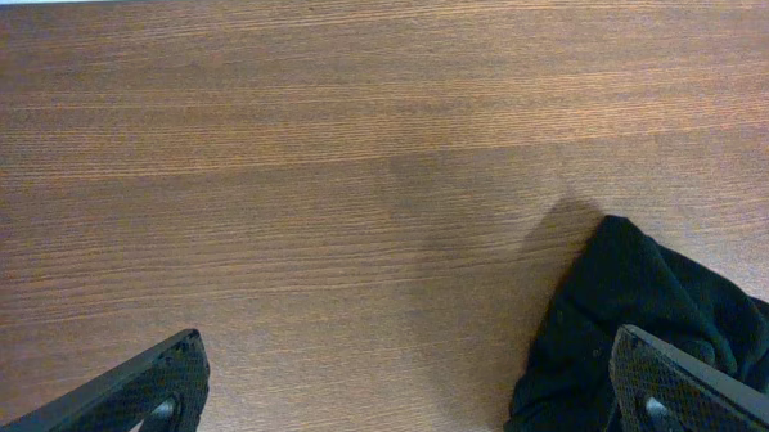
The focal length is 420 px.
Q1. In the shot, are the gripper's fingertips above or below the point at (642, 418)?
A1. above

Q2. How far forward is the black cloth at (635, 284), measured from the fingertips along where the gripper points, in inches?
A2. 7.1 in

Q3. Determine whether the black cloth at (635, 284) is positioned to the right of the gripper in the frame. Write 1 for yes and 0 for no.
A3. 1

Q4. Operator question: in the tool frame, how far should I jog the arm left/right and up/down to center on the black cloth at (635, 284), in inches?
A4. 6.5 in to the right; 4.7 in down

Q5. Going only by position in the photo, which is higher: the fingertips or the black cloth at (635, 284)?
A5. the black cloth at (635, 284)

